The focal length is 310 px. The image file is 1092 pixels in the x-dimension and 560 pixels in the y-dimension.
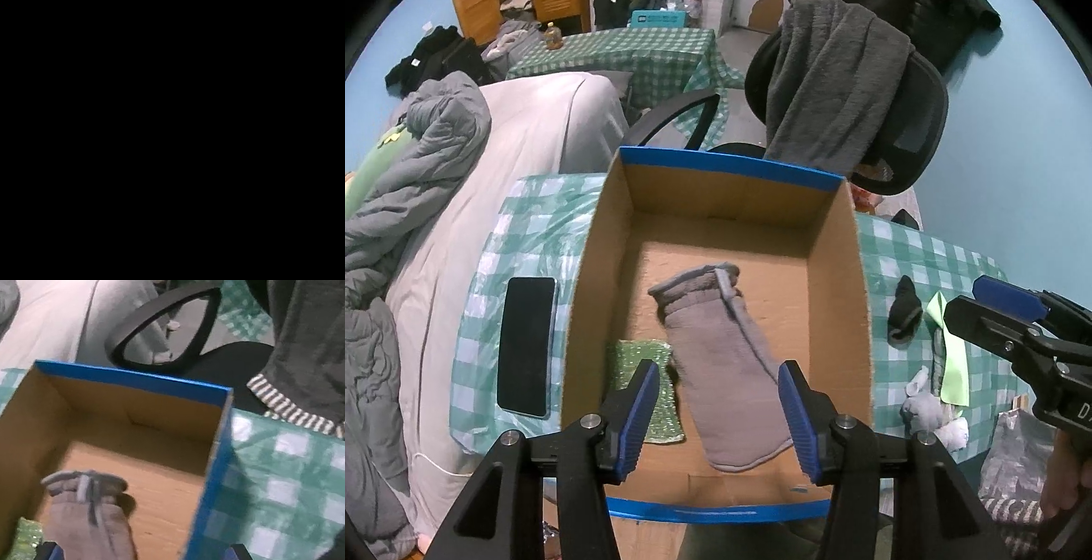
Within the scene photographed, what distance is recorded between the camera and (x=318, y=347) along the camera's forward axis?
0.572 metres

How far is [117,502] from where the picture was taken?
1.034ft

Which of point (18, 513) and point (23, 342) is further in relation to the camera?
point (23, 342)

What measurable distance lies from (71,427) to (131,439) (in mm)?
90

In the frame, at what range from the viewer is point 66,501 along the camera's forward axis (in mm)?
295

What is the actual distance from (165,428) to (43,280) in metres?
1.132

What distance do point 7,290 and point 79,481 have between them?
1108 mm

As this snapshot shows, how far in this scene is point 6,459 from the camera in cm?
31.6

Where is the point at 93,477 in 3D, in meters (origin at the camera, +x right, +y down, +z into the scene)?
(-0.076, 0.054, 0.291)

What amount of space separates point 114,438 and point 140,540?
0.440ft

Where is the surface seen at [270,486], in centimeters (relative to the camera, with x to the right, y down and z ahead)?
(10.8, 6.9, 32.4)

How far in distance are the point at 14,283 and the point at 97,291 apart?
436mm

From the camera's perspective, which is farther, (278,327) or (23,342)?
(23,342)

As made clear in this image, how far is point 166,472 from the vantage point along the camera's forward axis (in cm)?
35.1

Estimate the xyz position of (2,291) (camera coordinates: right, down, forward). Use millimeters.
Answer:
(-630, -529, 1010)

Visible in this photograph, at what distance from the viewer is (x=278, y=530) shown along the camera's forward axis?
29.8cm

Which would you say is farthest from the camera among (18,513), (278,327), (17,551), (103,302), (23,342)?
(103,302)

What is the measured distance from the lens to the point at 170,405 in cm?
31.3

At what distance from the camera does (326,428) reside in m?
0.549

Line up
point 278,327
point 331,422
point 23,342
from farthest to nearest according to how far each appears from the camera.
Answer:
point 23,342 > point 278,327 > point 331,422

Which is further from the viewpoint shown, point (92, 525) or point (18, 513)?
point (18, 513)

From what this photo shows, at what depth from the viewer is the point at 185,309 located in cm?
157.5

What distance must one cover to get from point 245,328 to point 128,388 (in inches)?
49.24
